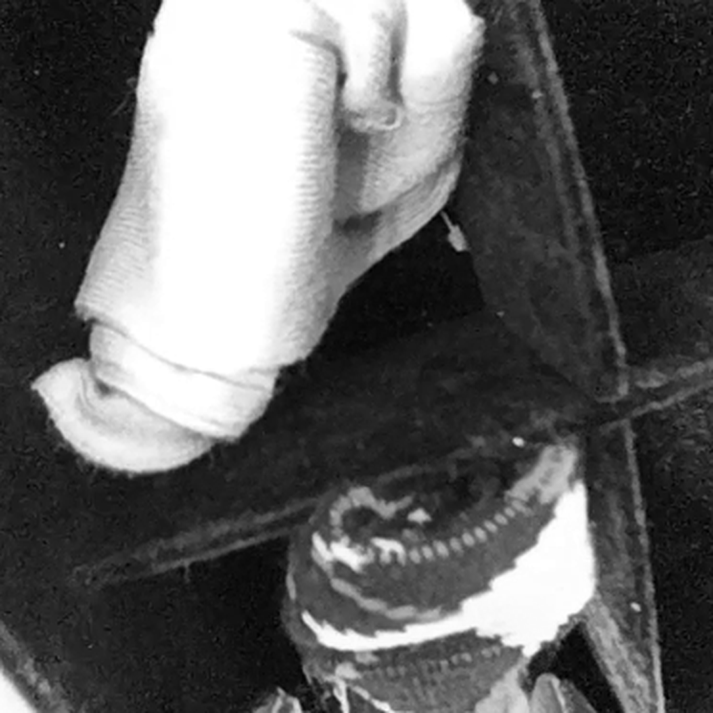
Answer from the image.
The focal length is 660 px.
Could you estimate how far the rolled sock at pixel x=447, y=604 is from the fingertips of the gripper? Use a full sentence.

The rolled sock at pixel x=447, y=604 is located 0.028 m from the end effector's fingertips.

